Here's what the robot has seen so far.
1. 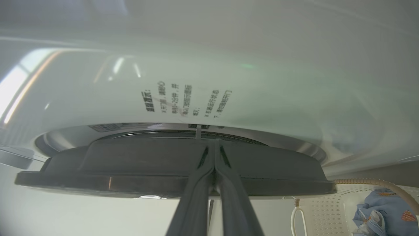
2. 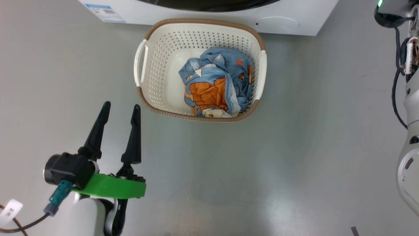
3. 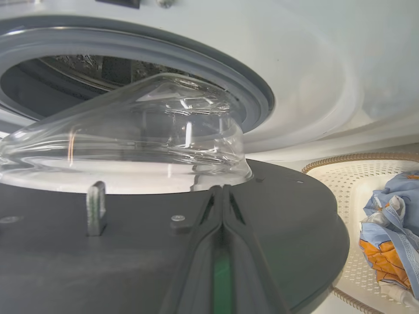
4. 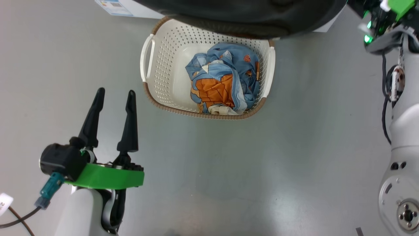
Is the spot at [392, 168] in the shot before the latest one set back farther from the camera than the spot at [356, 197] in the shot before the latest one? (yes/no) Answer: no
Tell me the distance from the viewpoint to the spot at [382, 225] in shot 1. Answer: roughly 0.333 metres
